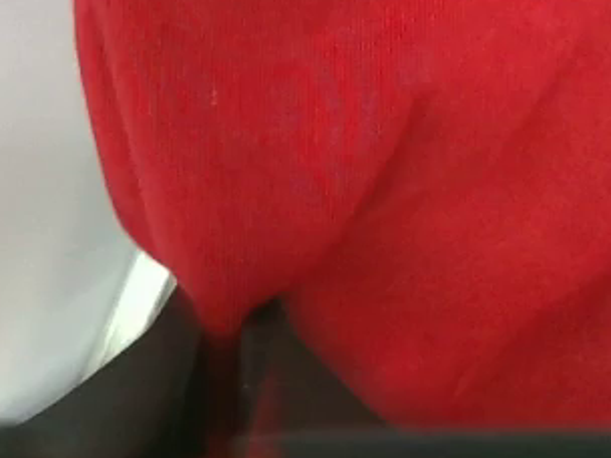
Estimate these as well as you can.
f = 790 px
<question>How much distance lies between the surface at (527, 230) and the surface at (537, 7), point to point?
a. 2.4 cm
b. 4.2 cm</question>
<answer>b</answer>
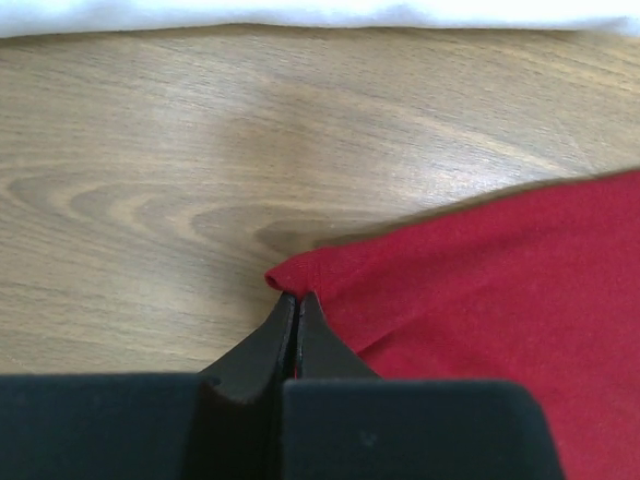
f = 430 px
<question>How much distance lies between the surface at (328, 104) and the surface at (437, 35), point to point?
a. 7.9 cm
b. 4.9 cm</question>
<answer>b</answer>
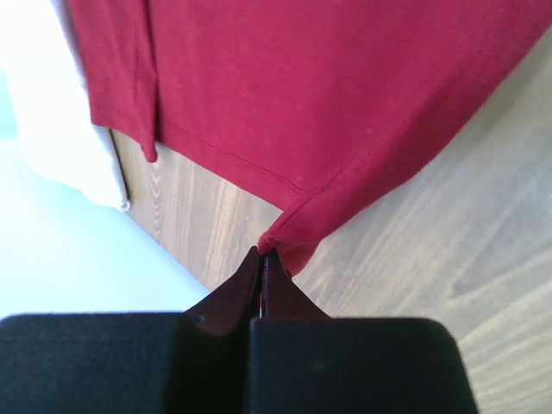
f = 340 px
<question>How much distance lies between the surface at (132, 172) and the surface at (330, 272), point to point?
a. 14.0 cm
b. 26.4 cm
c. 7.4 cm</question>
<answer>b</answer>
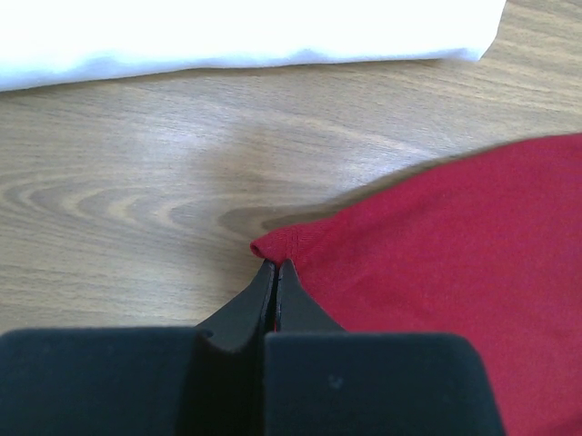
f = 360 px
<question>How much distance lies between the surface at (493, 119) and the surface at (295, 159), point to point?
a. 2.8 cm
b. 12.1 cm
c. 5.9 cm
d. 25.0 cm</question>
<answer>b</answer>
